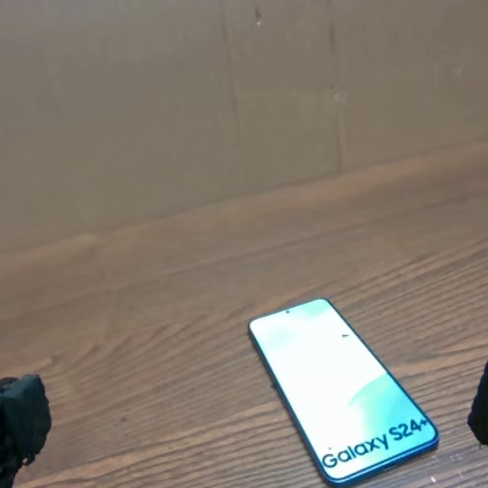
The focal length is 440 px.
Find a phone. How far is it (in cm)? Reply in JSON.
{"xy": [366, 427], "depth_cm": 26.9}
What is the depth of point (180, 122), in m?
0.577
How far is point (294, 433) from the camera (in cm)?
28.2
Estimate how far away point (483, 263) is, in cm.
41.1
